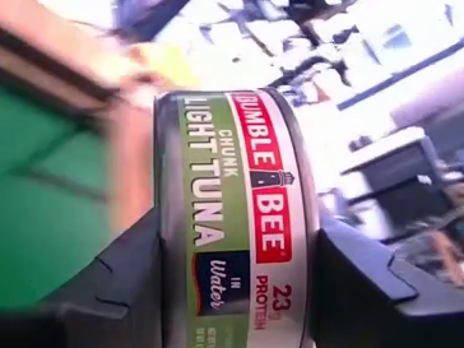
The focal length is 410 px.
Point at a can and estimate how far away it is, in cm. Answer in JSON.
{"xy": [235, 194], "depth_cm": 8.3}
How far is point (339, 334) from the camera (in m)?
0.076
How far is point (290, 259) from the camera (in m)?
0.083
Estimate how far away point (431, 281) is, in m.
0.066
